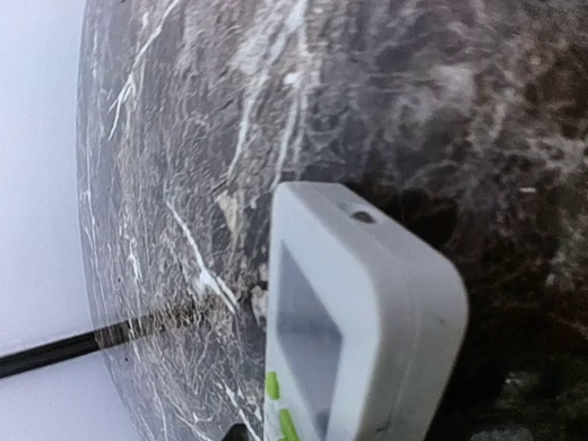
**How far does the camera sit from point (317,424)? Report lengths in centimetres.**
Maybe 6.7 cm.

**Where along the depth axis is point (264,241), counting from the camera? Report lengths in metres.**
Looks like 0.122 m.

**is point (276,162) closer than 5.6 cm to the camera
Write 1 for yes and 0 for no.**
0

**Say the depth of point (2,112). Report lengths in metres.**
Its depth is about 0.352 m.

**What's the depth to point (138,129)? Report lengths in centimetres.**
About 20.4 cm.

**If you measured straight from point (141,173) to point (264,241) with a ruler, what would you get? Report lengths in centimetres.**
About 12.2 cm apart.

